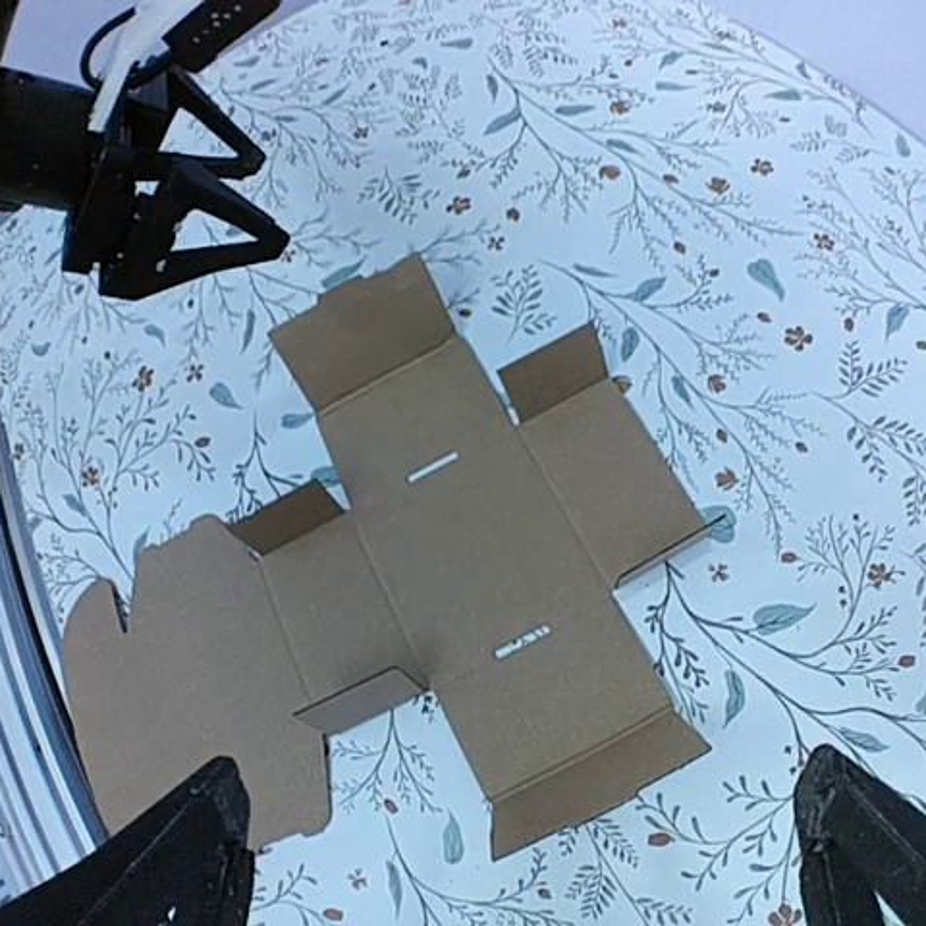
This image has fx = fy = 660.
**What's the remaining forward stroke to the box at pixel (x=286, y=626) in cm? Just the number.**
20.3

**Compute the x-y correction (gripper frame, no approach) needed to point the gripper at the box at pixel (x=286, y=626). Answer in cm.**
left 12.3, then down 13.3

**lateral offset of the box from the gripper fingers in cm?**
left 12.3

